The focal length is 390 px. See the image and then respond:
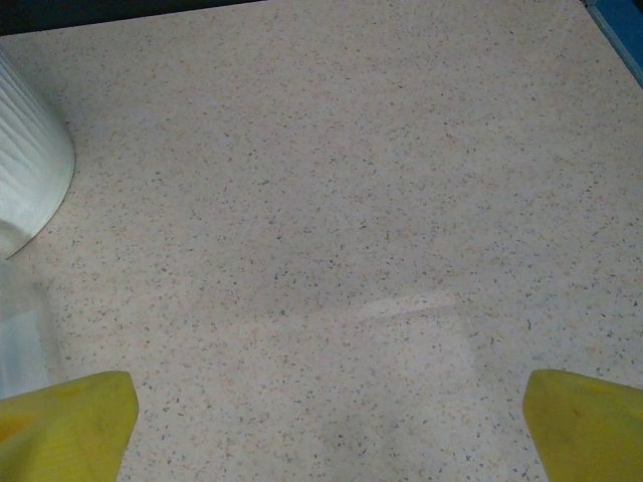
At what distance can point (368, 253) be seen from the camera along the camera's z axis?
0.334 metres

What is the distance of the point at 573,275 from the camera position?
0.317 m

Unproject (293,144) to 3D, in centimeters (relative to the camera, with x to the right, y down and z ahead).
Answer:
(-2.9, -10.0, 39.1)

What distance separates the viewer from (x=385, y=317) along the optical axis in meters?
0.309

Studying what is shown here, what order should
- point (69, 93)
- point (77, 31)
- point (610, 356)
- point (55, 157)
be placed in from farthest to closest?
point (77, 31)
point (69, 93)
point (55, 157)
point (610, 356)

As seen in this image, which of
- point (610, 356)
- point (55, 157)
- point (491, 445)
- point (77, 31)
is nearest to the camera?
point (491, 445)

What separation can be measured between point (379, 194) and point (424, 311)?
115mm

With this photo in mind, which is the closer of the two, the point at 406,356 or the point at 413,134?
the point at 406,356

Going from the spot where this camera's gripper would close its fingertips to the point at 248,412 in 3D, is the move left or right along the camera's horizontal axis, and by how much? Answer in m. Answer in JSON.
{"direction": "left", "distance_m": 0.055}

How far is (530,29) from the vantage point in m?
0.449

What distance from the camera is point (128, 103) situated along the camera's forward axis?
0.427 m

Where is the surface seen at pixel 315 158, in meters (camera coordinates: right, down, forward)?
(-0.007, -0.084, 0.382)

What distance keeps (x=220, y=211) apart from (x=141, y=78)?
0.213 metres

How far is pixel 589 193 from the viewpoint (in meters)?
0.349

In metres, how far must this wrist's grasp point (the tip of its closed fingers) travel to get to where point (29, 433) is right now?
0.057

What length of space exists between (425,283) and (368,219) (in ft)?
0.246

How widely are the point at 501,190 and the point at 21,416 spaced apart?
0.367 m

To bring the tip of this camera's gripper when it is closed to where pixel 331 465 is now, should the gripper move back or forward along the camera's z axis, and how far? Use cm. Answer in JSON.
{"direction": "forward", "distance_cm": 17.3}

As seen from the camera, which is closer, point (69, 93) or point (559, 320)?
point (559, 320)

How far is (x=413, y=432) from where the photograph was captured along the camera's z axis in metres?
0.272

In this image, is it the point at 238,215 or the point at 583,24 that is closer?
the point at 238,215

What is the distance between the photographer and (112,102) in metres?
0.429

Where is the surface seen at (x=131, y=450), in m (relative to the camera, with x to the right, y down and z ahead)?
(-0.136, 0.145, 0.275)

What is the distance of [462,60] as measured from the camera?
0.432 m

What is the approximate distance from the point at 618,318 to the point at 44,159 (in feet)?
1.620

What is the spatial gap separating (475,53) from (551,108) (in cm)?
10.5

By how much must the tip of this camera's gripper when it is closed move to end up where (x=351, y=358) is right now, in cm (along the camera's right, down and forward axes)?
(2.0, 5.1, 20.4)
